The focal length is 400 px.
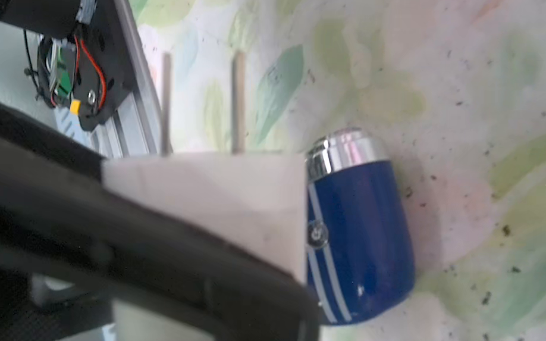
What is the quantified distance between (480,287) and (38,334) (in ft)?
0.51

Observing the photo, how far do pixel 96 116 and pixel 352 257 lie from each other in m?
0.24

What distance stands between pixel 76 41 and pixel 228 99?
0.538 feet

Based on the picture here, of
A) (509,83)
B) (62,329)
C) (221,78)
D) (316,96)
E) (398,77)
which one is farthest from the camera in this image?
(221,78)

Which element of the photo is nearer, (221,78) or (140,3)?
(221,78)

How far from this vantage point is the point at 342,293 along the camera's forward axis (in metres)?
0.15

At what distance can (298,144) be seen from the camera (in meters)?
0.20

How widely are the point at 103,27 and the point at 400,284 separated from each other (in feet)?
0.89

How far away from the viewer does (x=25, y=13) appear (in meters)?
0.27

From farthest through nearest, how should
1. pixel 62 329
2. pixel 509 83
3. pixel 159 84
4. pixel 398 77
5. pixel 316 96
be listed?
pixel 159 84 > pixel 316 96 > pixel 398 77 > pixel 509 83 > pixel 62 329

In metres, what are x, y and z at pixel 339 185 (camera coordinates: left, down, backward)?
(-0.024, 0.006, -0.157)

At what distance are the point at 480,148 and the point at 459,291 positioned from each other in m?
0.05

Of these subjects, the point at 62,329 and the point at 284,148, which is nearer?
the point at 62,329

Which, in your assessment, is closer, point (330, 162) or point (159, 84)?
point (330, 162)

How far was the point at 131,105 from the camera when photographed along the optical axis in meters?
0.29

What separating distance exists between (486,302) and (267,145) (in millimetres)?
116

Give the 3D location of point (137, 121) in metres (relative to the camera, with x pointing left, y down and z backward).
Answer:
(0.100, -0.033, -0.284)

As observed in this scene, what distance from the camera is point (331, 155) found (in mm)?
160

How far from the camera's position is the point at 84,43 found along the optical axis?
1.014 ft

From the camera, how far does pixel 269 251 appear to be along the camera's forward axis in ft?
0.21

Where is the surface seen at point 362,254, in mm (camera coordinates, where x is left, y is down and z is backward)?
(-32, 30, -155)

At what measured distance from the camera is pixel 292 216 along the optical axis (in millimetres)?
66

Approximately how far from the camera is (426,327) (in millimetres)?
166
